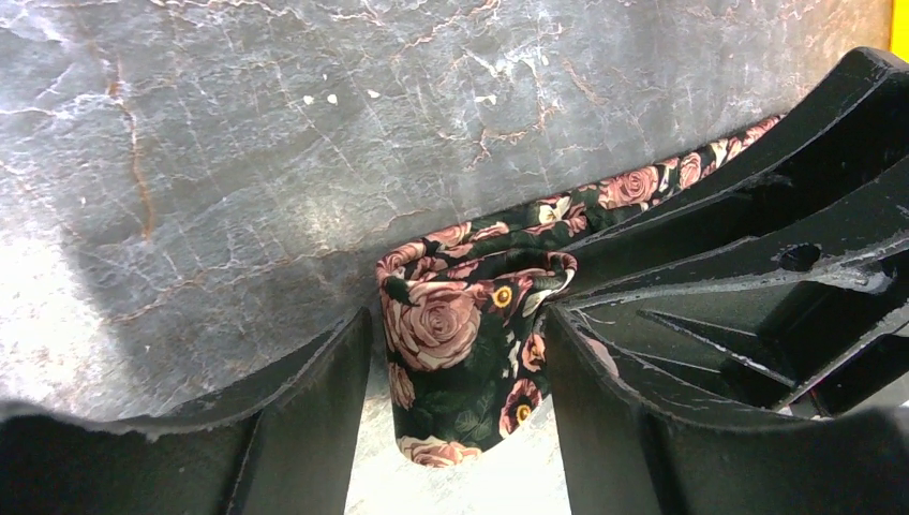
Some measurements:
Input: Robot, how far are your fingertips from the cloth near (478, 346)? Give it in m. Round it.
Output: 0.02 meters
